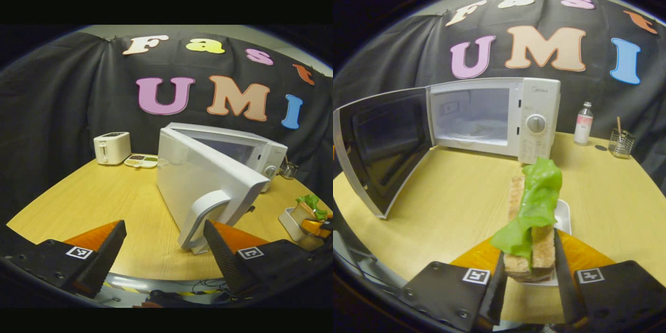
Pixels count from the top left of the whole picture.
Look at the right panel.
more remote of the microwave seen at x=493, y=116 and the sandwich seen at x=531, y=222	microwave
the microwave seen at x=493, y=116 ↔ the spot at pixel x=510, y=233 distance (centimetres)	36.4
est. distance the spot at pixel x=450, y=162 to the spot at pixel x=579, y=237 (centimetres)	38.2
